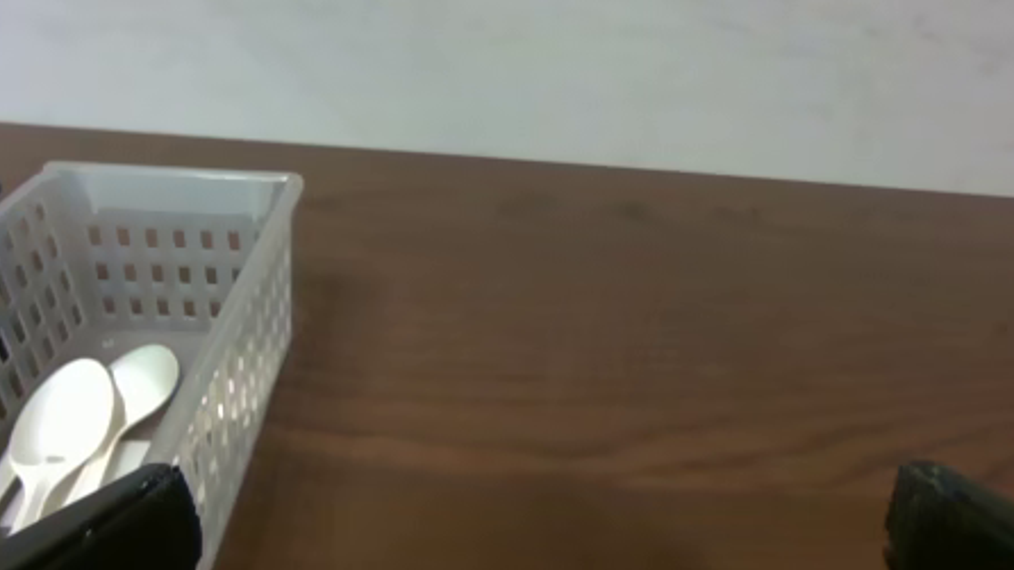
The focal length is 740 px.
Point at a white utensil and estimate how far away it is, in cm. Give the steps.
Location: (67, 418)
Edges: (19, 415), (78, 465)
Size in the image = sqrt((78 - 19)^2 + (465 - 415)^2) = 77 px
Actual size ≈ 3.2 cm
Distance from the camera = focal length * actual size / size in the image = 740 * 3.2 / 77 = 30.8 cm
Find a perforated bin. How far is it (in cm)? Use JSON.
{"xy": [128, 257], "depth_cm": 36.6}
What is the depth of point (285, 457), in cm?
32.4
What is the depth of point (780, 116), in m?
0.599
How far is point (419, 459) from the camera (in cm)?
32.9
